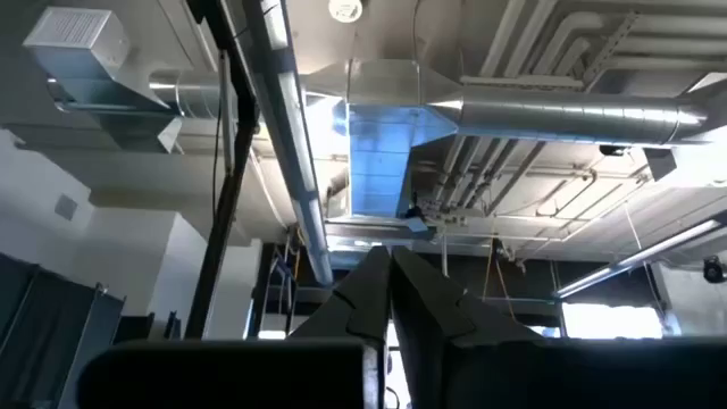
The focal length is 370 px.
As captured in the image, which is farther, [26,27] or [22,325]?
[22,325]

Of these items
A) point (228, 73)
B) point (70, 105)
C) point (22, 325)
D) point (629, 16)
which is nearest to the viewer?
point (228, 73)

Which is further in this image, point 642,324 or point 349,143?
point 642,324

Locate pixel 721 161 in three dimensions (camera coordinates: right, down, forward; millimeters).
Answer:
(2425, -269, 2462)

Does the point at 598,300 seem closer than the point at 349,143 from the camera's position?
No

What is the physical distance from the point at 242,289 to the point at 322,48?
128.12 inches

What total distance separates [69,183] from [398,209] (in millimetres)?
3305

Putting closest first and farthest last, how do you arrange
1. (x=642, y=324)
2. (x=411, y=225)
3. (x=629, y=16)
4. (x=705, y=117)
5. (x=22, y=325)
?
(x=629, y=16)
(x=705, y=117)
(x=22, y=325)
(x=411, y=225)
(x=642, y=324)

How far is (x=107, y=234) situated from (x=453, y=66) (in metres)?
3.952

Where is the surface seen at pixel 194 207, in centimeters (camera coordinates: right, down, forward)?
(-189.0, 6.0, 419.1)

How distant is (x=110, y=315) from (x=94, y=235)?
46.59 inches

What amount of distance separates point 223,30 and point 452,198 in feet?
10.730

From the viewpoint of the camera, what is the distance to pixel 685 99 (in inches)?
85.22

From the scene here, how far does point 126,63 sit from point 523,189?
3.425 meters

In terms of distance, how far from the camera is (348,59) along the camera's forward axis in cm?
230.7

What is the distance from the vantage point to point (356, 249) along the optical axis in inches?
179.95

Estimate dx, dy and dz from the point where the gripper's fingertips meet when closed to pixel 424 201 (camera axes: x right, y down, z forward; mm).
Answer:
(671, -24, 3897)

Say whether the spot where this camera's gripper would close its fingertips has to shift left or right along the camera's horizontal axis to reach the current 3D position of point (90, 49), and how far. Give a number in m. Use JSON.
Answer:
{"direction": "left", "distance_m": 1.497}

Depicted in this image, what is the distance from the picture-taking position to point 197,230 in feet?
15.382

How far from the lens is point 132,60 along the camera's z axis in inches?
91.23

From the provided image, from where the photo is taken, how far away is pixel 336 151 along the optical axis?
3.167 metres

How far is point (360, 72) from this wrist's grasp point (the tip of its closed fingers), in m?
2.302

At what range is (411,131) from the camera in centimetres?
234.7

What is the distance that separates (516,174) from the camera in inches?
133.05

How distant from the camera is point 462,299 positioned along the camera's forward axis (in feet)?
0.234

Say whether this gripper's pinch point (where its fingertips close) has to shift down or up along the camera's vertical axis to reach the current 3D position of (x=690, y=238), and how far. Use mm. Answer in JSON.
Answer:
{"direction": "down", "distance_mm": 283}

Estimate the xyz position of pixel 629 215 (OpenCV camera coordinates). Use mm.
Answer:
(2835, 140, 3863)
